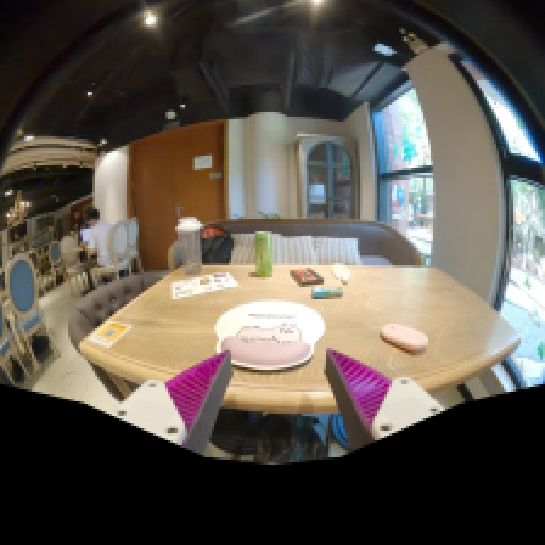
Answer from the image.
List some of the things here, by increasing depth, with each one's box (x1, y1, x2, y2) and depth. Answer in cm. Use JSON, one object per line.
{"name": "white plastic object", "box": [372, 377, 445, 440], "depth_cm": 6.9}
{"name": "white plastic object", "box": [112, 380, 187, 445], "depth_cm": 7.2}
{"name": "pink computer mouse", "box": [382, 324, 428, 353], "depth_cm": 32.2}
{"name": "pink mouse pad", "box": [221, 336, 314, 370], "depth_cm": 33.2}
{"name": "yellow card", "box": [90, 321, 131, 348], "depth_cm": 38.8}
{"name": "black and red box", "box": [290, 268, 324, 287], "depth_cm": 66.5}
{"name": "green bottle", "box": [255, 231, 272, 277], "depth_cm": 69.3}
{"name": "white plastic object", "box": [331, 263, 350, 285], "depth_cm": 70.3}
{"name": "clear plastic bottle", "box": [175, 217, 202, 275], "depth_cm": 71.3}
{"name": "white plastic object", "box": [175, 217, 202, 236], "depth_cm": 71.7}
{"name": "striped cushion", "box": [314, 238, 360, 265], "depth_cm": 150.0}
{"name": "striped cushion", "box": [272, 234, 319, 265], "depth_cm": 153.7}
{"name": "black backpack", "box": [202, 226, 234, 263], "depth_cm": 163.7}
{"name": "striped cushion", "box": [231, 234, 255, 265], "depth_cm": 173.6}
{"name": "blue upholstered chair", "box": [90, 221, 131, 285], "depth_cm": 217.0}
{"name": "blue upholstered chair", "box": [127, 217, 144, 272], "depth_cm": 264.3}

